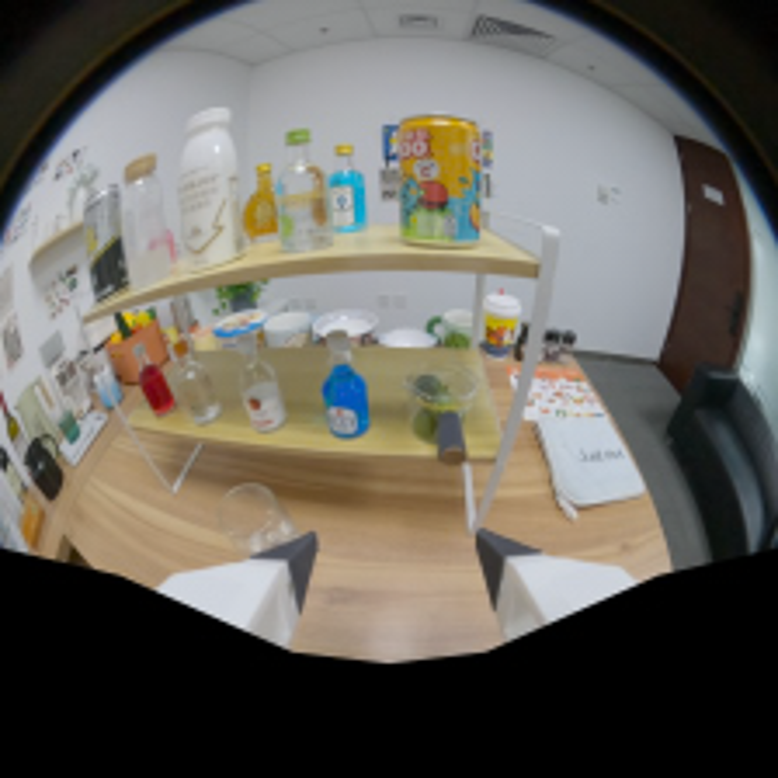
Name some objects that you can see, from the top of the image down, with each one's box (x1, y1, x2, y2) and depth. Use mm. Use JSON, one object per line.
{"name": "white bottle", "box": [177, 108, 243, 271], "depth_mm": 153}
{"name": "yellow tin can", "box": [399, 115, 483, 247], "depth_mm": 134}
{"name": "clear glass bottle", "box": [278, 129, 333, 254], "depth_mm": 167}
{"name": "blue liquid bottle", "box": [330, 146, 368, 233], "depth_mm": 250}
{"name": "clear glass bottle", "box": [243, 163, 278, 243], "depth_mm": 267}
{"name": "two-tier wooden shelf rack", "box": [83, 222, 559, 531], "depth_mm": 181}
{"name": "white bowl", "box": [313, 309, 379, 344], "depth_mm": 700}
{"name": "blue liquid bottle", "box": [323, 330, 368, 438], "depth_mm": 253}
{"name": "clear glass bottle", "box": [236, 330, 285, 434], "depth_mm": 265}
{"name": "white bowl", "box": [379, 330, 438, 347], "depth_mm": 713}
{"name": "clear glass bottle", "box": [174, 337, 222, 424], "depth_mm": 276}
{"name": "red liquid bottle", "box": [135, 344, 174, 417], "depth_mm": 297}
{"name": "white drawstring pouch", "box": [535, 417, 646, 518], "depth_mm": 410}
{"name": "clear glass cup", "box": [219, 483, 295, 556], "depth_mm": 290}

